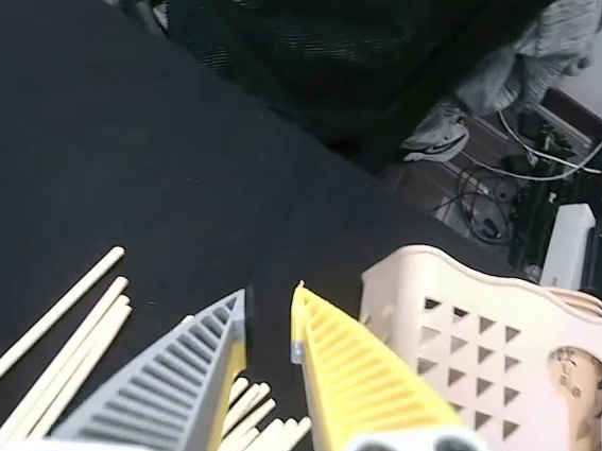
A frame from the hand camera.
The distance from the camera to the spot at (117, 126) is 30.0 cm.
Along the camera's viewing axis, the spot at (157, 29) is 71.3 cm out.
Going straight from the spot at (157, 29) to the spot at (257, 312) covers 58.3 cm.
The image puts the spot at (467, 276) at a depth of 25.1 cm.
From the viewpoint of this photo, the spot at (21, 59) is 29.4 cm away.
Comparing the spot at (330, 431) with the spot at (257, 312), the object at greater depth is the spot at (257, 312).
